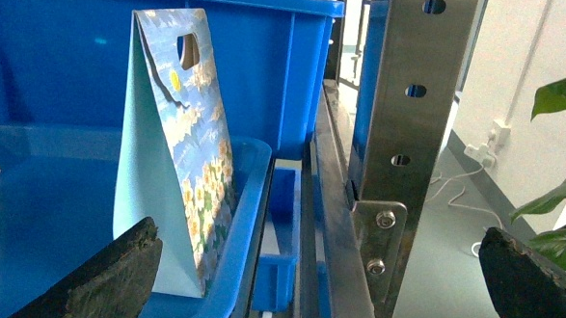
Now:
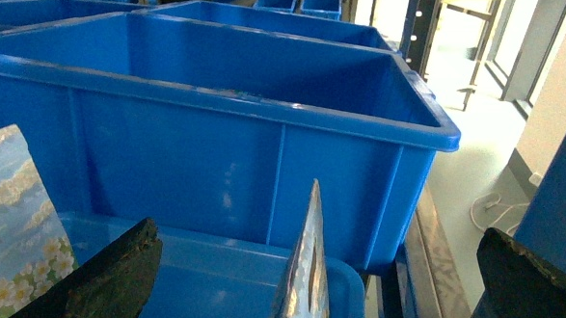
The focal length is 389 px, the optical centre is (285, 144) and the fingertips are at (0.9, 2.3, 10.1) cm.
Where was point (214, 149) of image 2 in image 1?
[124, 34]
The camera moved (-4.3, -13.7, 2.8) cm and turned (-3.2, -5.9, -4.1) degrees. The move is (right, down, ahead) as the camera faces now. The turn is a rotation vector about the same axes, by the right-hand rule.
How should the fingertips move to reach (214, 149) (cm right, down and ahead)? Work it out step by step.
In image 1: (124, 34)
Lens distortion: small
Corrected for the turn = (124, 34) rotated by (3.2, 5.9, 4.1) degrees = (175, 5)
Shift in y = 5 − 149 = -144 px
Pixels from centre = 5 − 144 = -139 px
Depth = (focal length × move down − pixels from centre × move ahead) ÷ shift = (389 × (-13.7) − (-139) × 2.8) ÷ (-144) = (-5329.3 − (-389.2)) ÷ (-144) = -4940.1 ÷ (-144) = 34.3 cm
Right of the camera = (x − centre x) × depth ÷ focal length = (214 − 285) × 34.3 ÷ 389 = -6.3 cm
Down from the camera = (y − centre y) × depth ÷ focal length = (149 − 144) × 34.3 ÷ 389 = 0.4 cm
Offset = (right, down, depth) − fingertips = (-6.3, 0.4, 34.3) − (0.9, 2.3, 10.1) = (-7.2, -1.9, 24.2) cm
Between the fingers? no
